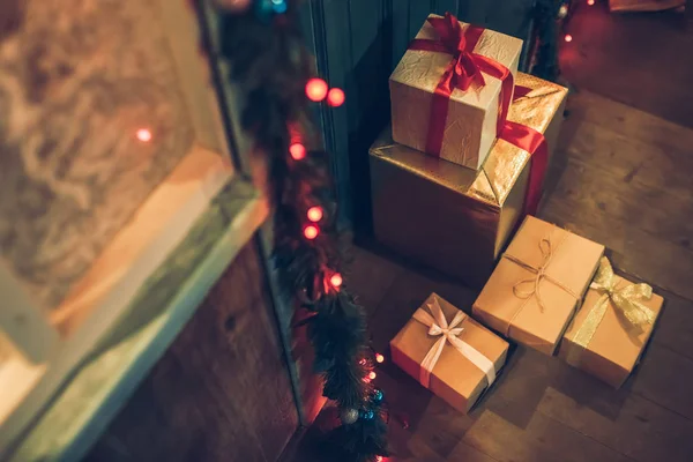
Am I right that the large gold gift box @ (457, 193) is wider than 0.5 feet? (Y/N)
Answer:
Y.
